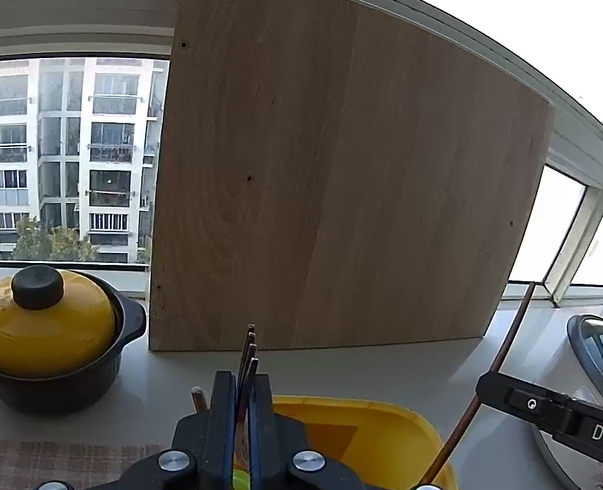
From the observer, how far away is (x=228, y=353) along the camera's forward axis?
440 mm

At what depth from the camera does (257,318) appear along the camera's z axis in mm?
440

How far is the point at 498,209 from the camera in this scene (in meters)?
0.520

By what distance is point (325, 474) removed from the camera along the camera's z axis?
0.069 m

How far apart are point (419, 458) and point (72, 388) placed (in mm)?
280

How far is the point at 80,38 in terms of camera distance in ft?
1.000

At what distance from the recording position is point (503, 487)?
1.127 ft

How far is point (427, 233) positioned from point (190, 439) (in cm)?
44.9

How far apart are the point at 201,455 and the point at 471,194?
0.499m

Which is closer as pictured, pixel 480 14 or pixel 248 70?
pixel 248 70

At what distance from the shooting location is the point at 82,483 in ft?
0.783

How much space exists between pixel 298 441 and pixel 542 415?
141 mm

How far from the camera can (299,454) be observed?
0.246 feet

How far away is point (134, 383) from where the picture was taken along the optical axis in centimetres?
35.9

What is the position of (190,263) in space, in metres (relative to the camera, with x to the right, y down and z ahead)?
(-0.113, 0.018, 0.385)

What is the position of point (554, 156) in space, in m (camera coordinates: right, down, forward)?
(0.480, -0.176, 0.604)

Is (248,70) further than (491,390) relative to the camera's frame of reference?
Yes

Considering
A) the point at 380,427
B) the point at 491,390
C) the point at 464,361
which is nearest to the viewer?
the point at 491,390

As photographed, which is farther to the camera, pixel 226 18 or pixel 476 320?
pixel 476 320

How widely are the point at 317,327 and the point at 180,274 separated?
0.186m

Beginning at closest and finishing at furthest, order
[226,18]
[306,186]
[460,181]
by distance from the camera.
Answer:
1. [226,18]
2. [306,186]
3. [460,181]

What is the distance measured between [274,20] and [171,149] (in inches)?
6.21

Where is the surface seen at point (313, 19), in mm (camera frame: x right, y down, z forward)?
(19, -220, 336)
